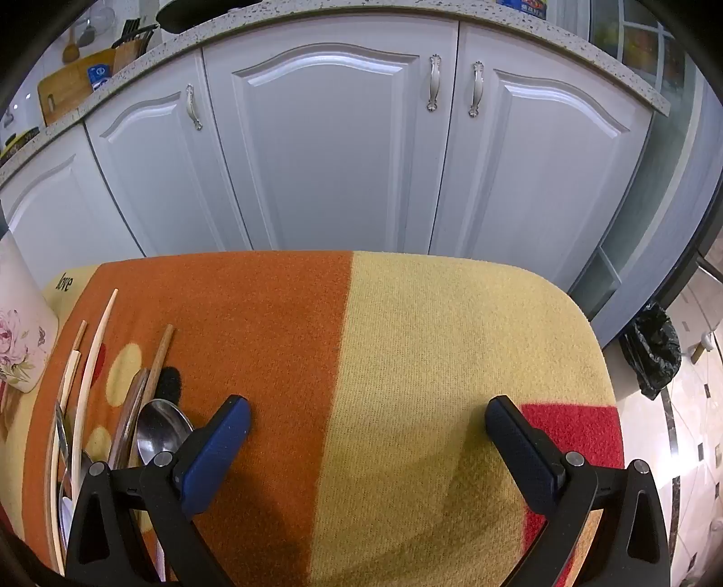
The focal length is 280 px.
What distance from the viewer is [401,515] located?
0.076 m

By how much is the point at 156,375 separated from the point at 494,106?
0.563m

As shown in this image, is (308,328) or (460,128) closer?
(308,328)

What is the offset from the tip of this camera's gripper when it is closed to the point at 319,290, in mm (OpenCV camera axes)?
(-22, -51, 2)

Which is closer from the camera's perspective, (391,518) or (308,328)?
(391,518)

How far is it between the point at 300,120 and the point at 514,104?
15.30 inches

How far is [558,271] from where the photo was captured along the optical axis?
61.7 cm

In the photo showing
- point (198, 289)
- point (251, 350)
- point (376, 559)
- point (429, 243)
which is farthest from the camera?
point (429, 243)

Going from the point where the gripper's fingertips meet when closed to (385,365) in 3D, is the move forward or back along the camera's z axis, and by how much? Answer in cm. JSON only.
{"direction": "back", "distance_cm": 2.1}

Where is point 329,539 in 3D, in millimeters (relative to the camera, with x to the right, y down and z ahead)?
(-11, 73, 72)

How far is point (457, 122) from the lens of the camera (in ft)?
1.242

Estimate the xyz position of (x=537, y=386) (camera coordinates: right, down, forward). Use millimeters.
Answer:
(74, 28, 100)

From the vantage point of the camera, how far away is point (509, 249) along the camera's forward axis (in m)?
0.599

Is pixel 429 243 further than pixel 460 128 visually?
Yes

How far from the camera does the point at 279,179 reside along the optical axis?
52.2 centimetres

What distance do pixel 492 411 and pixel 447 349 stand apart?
0.106 ft

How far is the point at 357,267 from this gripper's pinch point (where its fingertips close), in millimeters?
65

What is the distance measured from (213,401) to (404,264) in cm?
11.2

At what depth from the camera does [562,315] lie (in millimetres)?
121

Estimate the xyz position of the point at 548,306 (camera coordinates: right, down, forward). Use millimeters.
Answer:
(98, -8, 124)

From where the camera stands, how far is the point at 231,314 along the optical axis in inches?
5.02

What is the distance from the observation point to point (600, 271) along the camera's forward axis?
513 mm

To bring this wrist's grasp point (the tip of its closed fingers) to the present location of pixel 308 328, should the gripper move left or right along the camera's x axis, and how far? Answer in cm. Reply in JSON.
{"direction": "left", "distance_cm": 2.5}

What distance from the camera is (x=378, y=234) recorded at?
0.624m

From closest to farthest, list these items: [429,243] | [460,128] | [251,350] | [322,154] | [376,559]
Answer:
[376,559]
[251,350]
[460,128]
[322,154]
[429,243]

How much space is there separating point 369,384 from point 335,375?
0.014 metres

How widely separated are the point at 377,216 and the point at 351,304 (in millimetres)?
511
